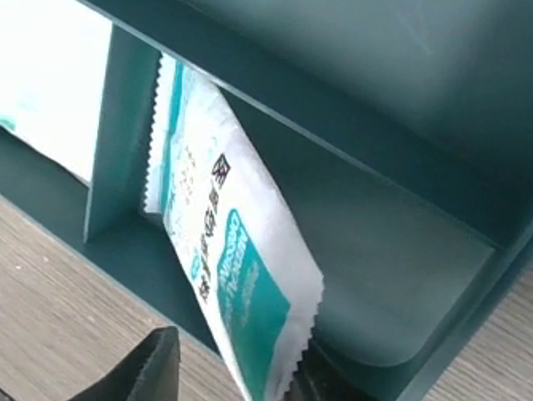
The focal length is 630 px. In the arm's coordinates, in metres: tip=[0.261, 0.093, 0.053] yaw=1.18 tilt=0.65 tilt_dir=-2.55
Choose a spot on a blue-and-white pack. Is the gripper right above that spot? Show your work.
Blue-and-white pack: at (251, 269)
Spot straight below the gripper: (228, 344)
Offset right in the picture ≈ 0.010 m
Offset up in the picture ≈ 0.027 m
Picture right, in the arm's axes = (cos(yaw), sin(yaw)) = (cos(1.18), sin(1.18)) = (0.381, 0.925)
Picture up, in the arm's axes = (-sin(yaw), cos(yaw)) = (-0.925, 0.381)
Move = offset right × picture right + offset up × picture up = 0.010 × (0.381, 0.925) + 0.027 × (-0.925, 0.381) = (-0.021, 0.020) m
Goal = tip + move = (0.261, 0.093) + (-0.021, 0.020) = (0.240, 0.113) m
Length of the move = √((-0.021)² + 0.020²) = 0.029 m
Lined up (within 0.02 m)? 0.029 ≥ 0.02, so no
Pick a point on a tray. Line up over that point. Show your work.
Tray: at (439, 55)
Spot straight below the gripper: (228, 344)
Offset right in the picture ≈ 0.028 m
Offset up in the picture ≈ 0.063 m
Picture right, in the arm's axes = (cos(yaw), sin(yaw)) = (cos(1.18), sin(1.18)) = (0.381, 0.925)
Picture up, in the arm's axes = (-sin(yaw), cos(yaw)) = (-0.925, 0.381)
Move = offset right × picture right + offset up × picture up = 0.028 × (0.381, 0.925) + 0.063 × (-0.925, 0.381) = (-0.048, 0.050) m
Goal = tip + move = (0.261, 0.093) + (-0.048, 0.050) = (0.213, 0.143) m
Length of the move = √((-0.048)² + 0.050²) = 0.069 m
Already lined up (within 0.02 m)? 0.069 ≥ 0.02, so no
